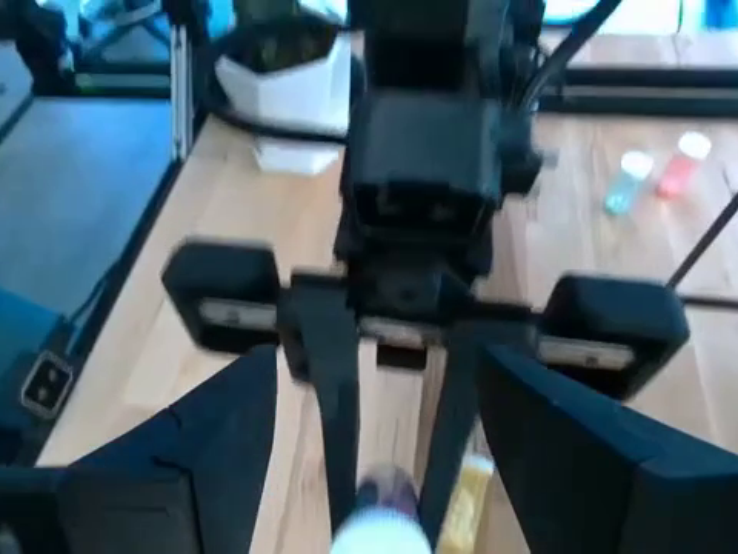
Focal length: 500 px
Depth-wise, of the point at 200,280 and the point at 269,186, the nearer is the point at 200,280.
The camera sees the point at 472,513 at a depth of 37 centimeters.
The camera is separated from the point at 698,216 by 52 centimeters.
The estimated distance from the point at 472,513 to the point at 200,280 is 30 centimeters.
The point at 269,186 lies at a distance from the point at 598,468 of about 54 centimeters.
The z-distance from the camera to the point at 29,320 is 73 centimeters.
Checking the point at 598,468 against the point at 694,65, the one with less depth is the point at 598,468.
